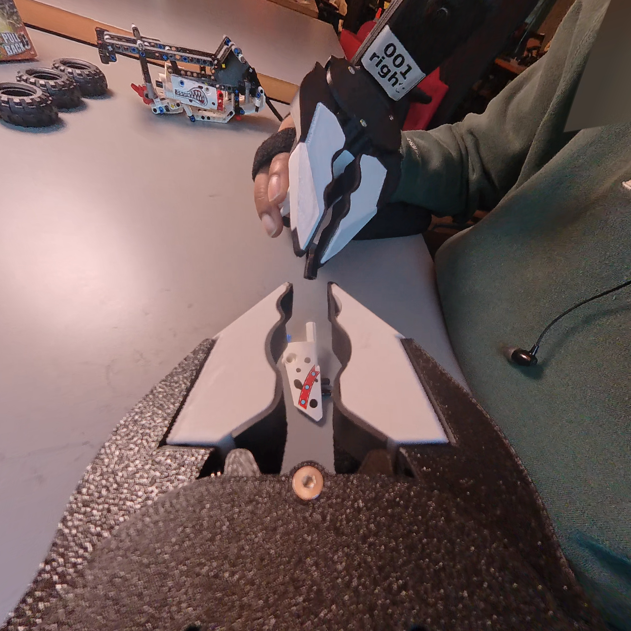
**What's the camera's distance to the surface at (3, 582)? Answer in mm. Reply in plain English.**
108 millimeters.

**Let me know the depth of the surface at (573, 513). Answer in mm. Reply in plain English.**
I'd say 160 millimeters.

**Give the depth of the surface at (46, 50) relative to the camera. Answer in mm. Reply in plain English.**
Maybe 405 millimeters.

**Can you tell how far the surface at (223, 375) is from the camera? Answer in mm. Reply in plain English.**
That's 81 millimeters.

**Compute the depth of the surface at (616, 536) in camera coordinates. Answer in mm. Reply in plain English.**
It's 145 millimeters away.

**Depth of the surface at (443, 332) minus depth of the surface at (428, 455)? Answer in mm. Reply in plain English.**
My estimate is 198 millimeters.

